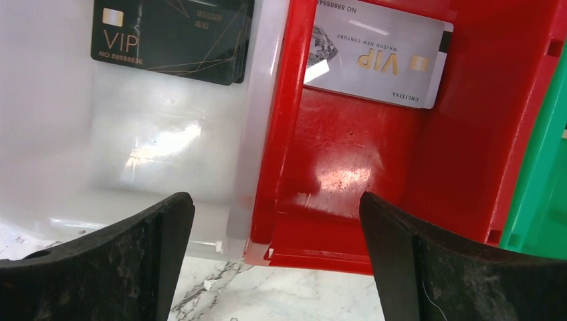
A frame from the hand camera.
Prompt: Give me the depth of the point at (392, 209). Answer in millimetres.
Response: approximately 113 millimetres

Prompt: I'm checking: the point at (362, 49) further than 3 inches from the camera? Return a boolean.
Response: true

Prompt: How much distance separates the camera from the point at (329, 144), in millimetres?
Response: approximately 203 millimetres

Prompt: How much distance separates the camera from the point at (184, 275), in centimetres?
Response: approximately 21.3 centimetres

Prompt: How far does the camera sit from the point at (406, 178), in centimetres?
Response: approximately 21.4 centimetres

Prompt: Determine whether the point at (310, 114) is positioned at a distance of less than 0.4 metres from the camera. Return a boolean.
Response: true

